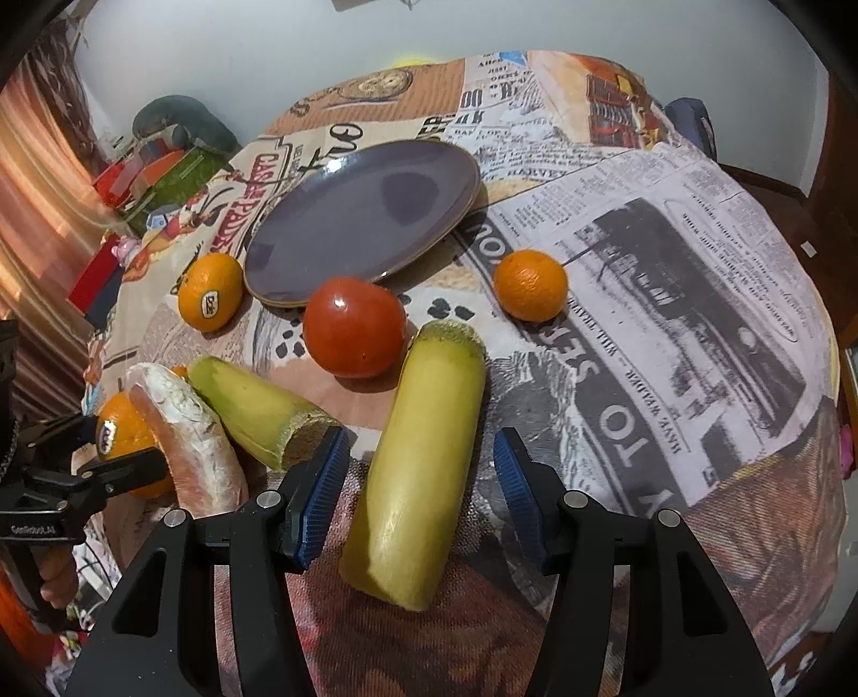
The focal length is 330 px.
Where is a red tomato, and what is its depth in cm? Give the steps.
Pixel: (353, 327)
Endpoints: (303, 328), (406, 328)
Apparent size = 406 - 303 = 103 px
Physical size ≈ 4.6 cm
Distance = focal length × physical size / apparent size = 330 × 4.6 / 103 = 14.7 cm
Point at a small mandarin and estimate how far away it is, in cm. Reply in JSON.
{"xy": [531, 284], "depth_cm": 14.3}
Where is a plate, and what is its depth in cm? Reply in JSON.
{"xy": [322, 224], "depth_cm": 24.7}
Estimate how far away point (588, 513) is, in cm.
6.7
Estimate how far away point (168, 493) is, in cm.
14.1
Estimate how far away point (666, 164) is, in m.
0.19
